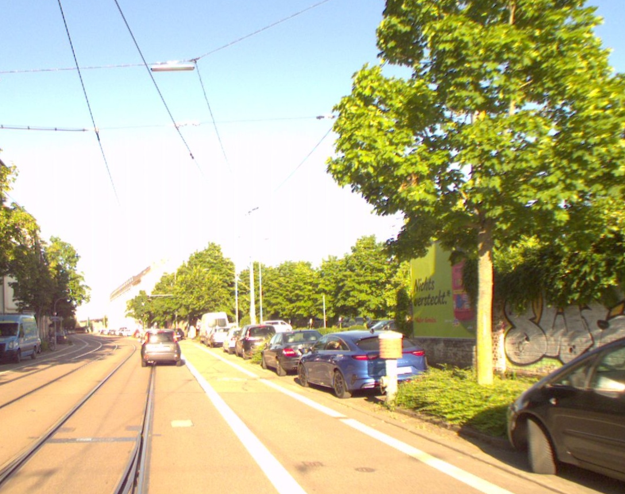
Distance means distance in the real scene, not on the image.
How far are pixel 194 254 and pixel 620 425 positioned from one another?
2580 inches

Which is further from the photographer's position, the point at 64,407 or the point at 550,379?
the point at 64,407

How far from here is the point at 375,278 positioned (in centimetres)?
7042

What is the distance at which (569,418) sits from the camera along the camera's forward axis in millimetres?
5909

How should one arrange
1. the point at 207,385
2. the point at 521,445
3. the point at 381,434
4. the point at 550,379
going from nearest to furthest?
the point at 550,379 < the point at 521,445 < the point at 381,434 < the point at 207,385

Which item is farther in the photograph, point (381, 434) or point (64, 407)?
point (64, 407)

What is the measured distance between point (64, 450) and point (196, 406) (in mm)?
4463

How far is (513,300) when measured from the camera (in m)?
13.5

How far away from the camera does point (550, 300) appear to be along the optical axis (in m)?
12.3

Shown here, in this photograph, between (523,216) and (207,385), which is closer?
(523,216)

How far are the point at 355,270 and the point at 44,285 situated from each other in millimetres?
44203

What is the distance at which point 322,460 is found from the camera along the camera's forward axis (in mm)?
6579

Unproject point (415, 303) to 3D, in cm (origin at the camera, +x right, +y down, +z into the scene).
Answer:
(281, 175, 1818)

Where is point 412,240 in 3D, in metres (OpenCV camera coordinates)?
(1.63, -0.07, 11.24)

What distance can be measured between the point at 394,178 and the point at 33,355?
26.5 metres

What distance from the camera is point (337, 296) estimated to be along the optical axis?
77.1m

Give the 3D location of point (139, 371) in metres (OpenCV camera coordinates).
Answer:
(-6.22, 4.39, 19.06)

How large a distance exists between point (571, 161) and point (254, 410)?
607cm

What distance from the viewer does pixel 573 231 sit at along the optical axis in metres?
10.4

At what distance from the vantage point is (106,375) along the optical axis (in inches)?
684

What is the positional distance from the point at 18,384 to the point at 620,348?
14.4 meters

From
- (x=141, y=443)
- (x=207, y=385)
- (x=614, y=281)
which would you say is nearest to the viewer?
(x=141, y=443)

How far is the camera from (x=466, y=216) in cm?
977
